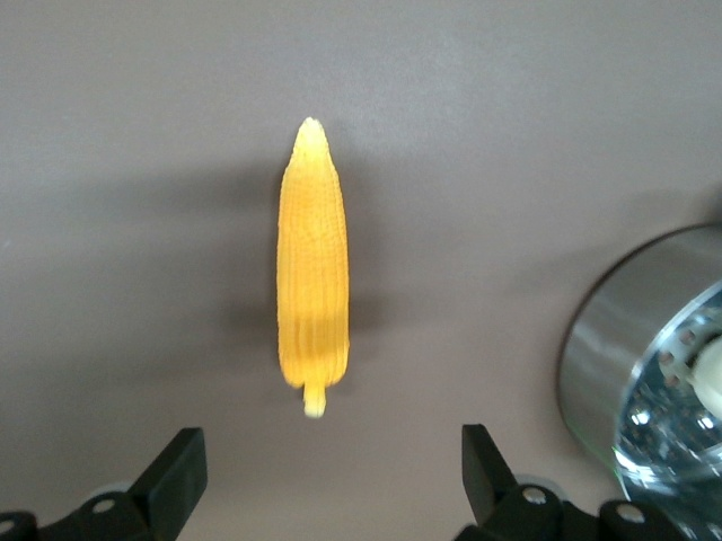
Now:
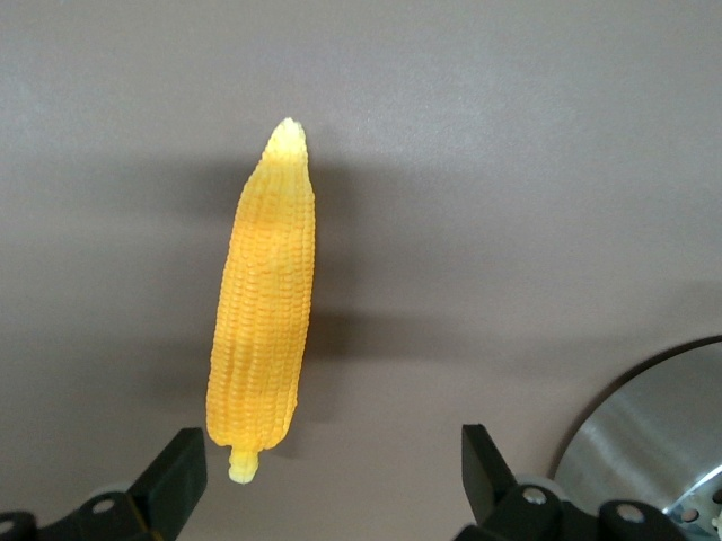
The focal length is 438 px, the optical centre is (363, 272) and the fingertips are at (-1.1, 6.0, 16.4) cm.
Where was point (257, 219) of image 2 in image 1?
[300, 200]
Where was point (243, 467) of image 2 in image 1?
[316, 402]
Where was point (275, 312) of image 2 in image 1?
[324, 270]
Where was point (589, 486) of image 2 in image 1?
[584, 372]
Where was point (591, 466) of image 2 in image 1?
[584, 356]
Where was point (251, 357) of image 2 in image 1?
[310, 312]
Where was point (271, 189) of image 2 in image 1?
[306, 175]
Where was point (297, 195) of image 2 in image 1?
[327, 176]
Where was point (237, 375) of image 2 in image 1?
[301, 329]
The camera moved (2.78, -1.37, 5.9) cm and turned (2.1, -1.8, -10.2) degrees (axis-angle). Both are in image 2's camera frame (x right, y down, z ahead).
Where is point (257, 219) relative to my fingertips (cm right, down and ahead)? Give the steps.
Same point in image 1: (300, 200)
Lens distortion: small
With the camera's turn undone = (300, 200) rotated by (-2.1, 1.8, 10.2) degrees = (326, 208)
Disparity in x = 326 - 257 = 69 px
Pixels from centre = 326 - 363 = -37 px
Depth = (focal length * move right - pixels from centre * move ahead) / disparity = (438 * 2.78 - (-37) * 5.9) / 69 = (1217.64 - (-218.3)) / 69 = 1435.94 / 69 = 20.8 cm
Right of the camera = (x - centre x) * depth / focal length = (257 - 363) * 20.8 / 438 = -5.0 cm
Down from the camera = (y - centre y) * depth / focal length = (219 - 272) * 20.8 / 438 = -2.5 cm
From the fingertips = (right, down, depth) - fingertips = (-5.0, -2.5, 20.8) - (-1.1, 6.0, 16.4) = (-3.9, -8.5, 4.4) cm
Between the fingers? no
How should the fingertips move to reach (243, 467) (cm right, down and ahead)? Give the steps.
Same point in image 1: (316, 402)
Lens distortion: small
With the camera's turn undone = (316, 402) rotated by (-2.1, 1.8, 10.2) degrees = (306, 410)
Disparity in x = 306 - 243 = 63 px
Pixels from centre = 306 - 363 = -57 px
Depth = (focal length * move right - pixels from centre * move ahead) / disparity = (438 * 2.78 - (-57) * 5.9) / 63 = (1217.64 - (-336.3)) / 63 = 1553.94 / 63 = 24.7 cm
Right of the camera ≈ -6.9 cm
Down from the camera ≈ 11.2 cm
From the fingertips = (right, down, depth) - fingertips = (-6.9, 11.2, 24.7) - (-1.1, 6.0, 16.4) = (-5.8, 5.2, 8.3) cm
Between the fingers? no
